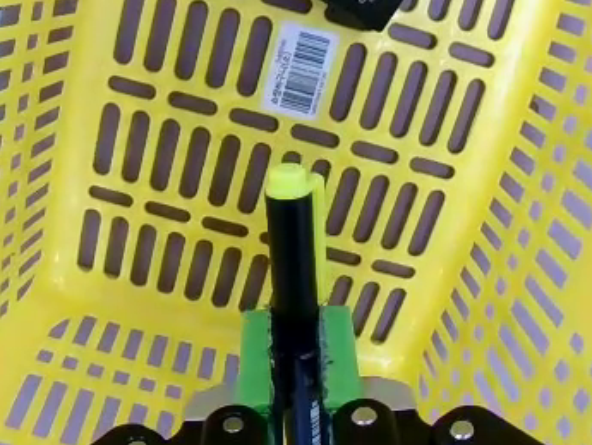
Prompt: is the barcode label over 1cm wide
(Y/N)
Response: Y

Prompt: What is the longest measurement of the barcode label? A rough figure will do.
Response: Around 4cm long.

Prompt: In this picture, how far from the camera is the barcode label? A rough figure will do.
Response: That's 26cm.

